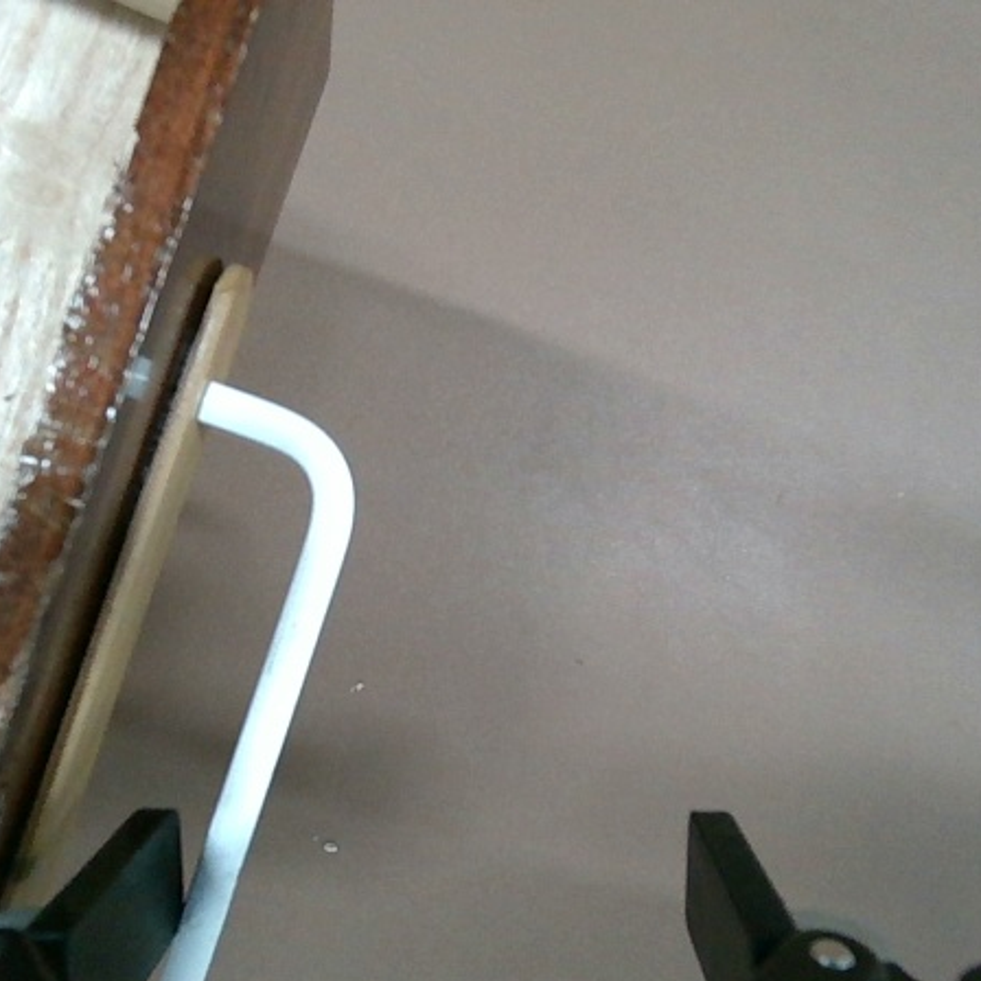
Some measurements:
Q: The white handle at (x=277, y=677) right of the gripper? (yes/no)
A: No.
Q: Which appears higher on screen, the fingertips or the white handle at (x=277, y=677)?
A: The white handle at (x=277, y=677).
